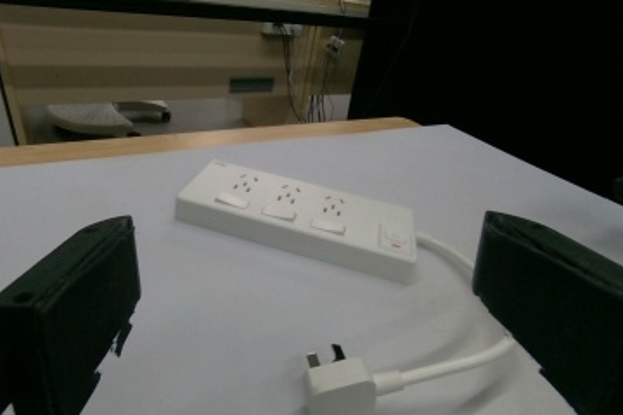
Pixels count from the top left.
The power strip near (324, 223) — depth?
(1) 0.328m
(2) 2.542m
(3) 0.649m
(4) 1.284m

1

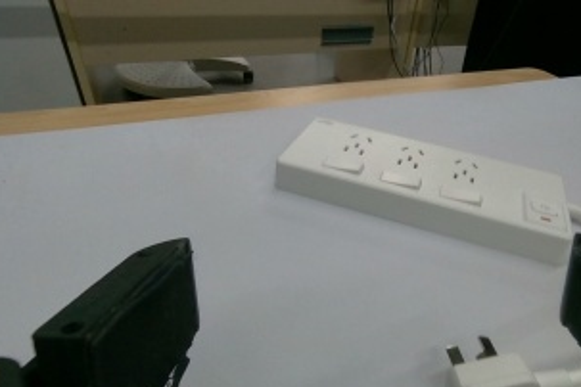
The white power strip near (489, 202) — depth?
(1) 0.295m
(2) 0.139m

1

